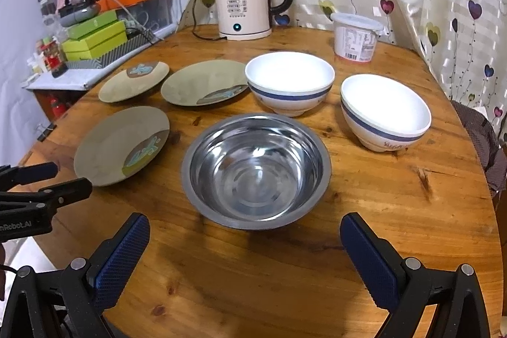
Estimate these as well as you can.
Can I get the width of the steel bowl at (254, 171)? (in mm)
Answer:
127 millimetres wide.
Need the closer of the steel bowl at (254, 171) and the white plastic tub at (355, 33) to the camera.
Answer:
It looks like the steel bowl is nearer.
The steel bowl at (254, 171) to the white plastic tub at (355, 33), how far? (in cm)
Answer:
Straight line: 34.9 centimetres.
